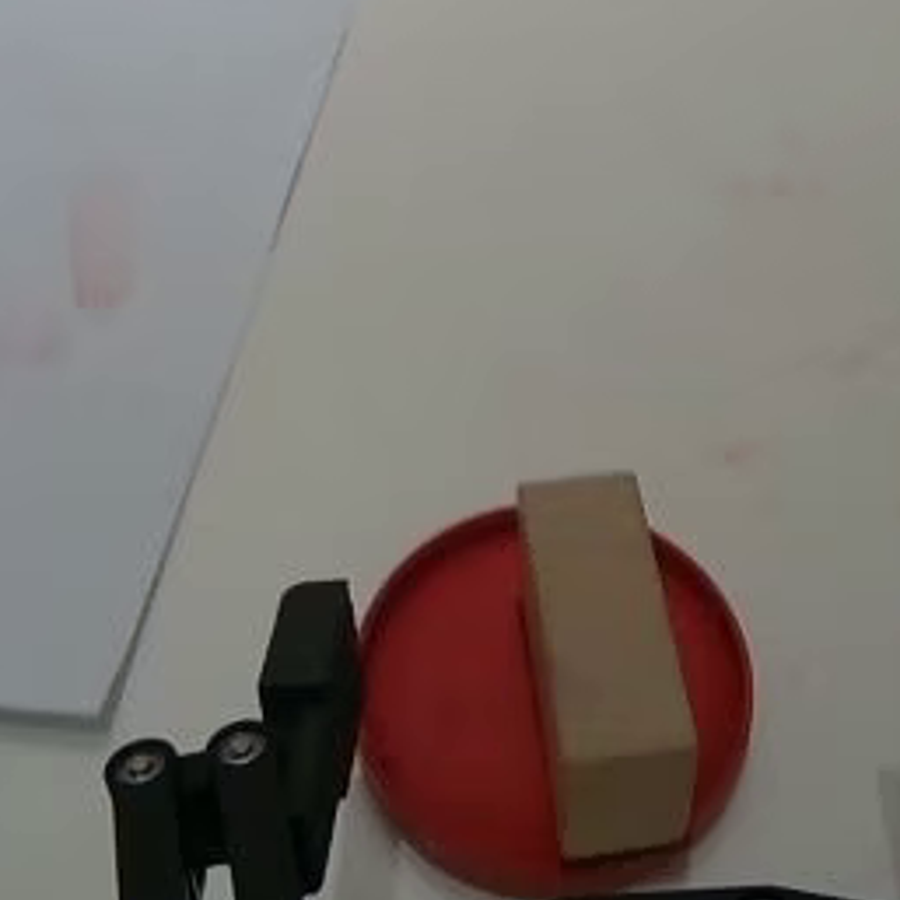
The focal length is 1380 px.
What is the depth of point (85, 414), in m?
0.269
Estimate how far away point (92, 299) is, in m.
0.285
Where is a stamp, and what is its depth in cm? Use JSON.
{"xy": [604, 660], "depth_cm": 20.5}
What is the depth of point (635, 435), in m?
0.279
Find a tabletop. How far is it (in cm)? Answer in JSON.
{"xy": [828, 253], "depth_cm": 31.5}
